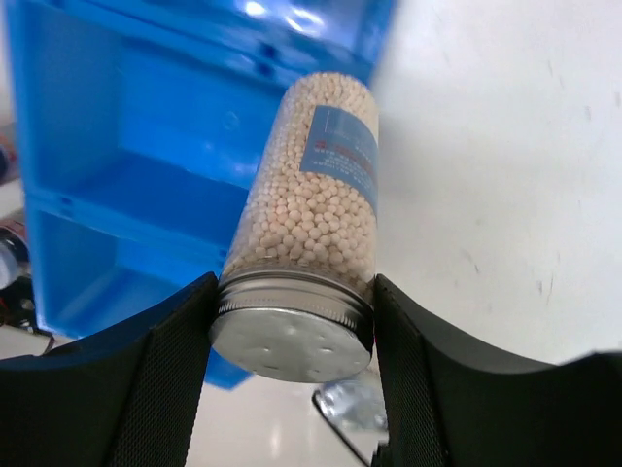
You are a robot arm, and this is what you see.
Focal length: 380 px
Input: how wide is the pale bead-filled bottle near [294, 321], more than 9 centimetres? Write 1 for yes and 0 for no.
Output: 0
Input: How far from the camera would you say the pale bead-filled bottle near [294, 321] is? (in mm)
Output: 115
